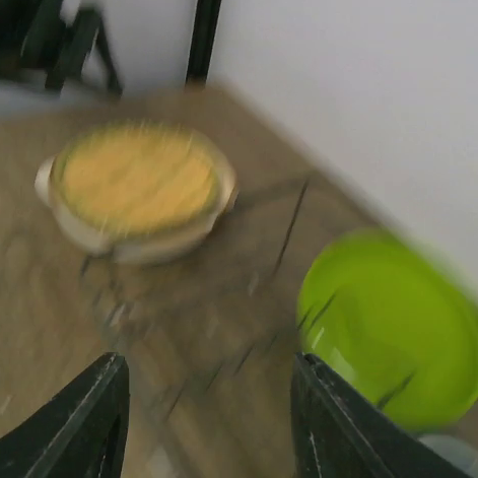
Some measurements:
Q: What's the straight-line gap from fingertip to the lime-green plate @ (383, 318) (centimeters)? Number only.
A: 27.5
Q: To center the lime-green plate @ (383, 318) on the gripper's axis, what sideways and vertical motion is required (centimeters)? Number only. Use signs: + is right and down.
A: [14.4, 12.9]
